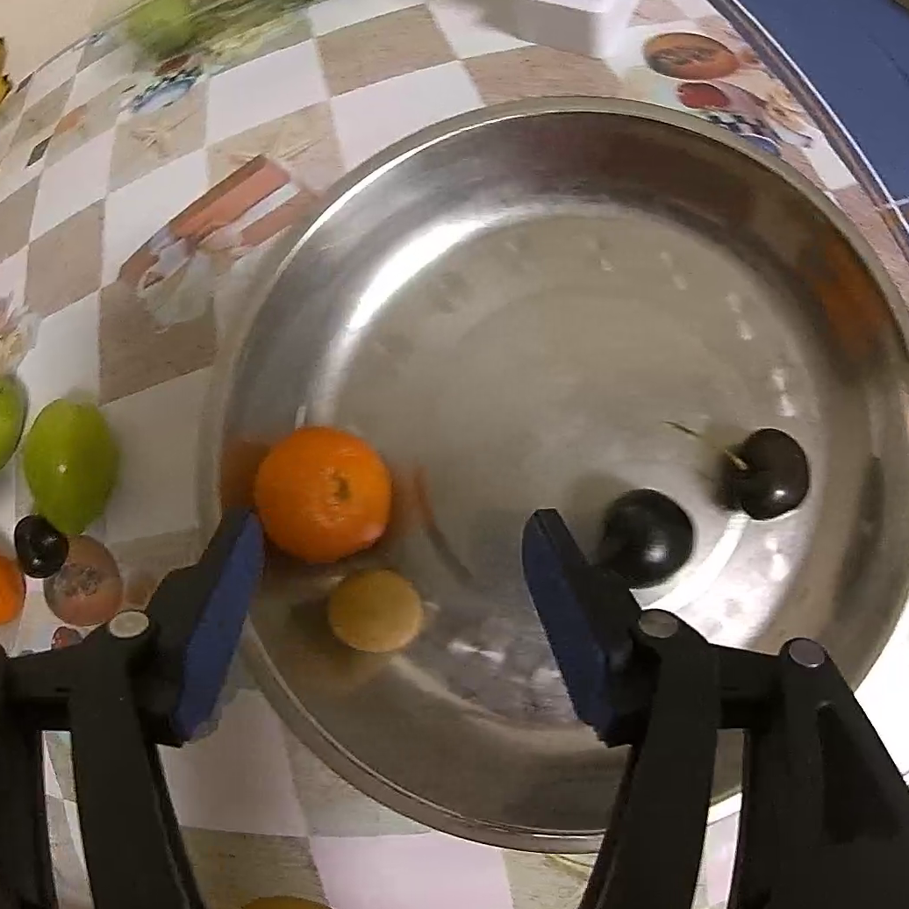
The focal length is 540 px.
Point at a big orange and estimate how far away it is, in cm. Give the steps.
Pixel: (323, 505)
Endpoints: (296, 428), (350, 557)
Size in the image = sqrt((350 - 296)^2 + (557 - 428)^2) = 140 px
True size: about 4.0 cm
Distance = focal length * true size / size in the image = 540 * 4.0 / 140 = 15.4 cm
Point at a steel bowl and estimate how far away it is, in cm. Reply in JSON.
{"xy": [567, 148], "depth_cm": 17.3}
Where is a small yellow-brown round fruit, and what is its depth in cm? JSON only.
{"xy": [375, 611], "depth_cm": 14.4}
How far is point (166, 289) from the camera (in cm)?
22.6
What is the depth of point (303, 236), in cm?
17.5
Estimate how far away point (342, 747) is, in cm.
12.2
